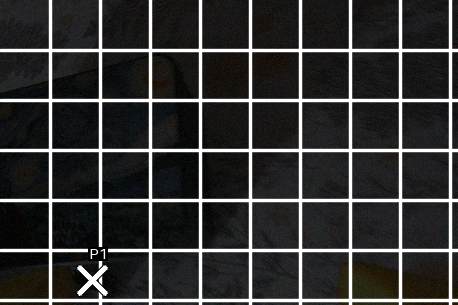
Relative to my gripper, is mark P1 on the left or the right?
Left.
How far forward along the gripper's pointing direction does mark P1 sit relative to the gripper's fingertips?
4.0 inches.
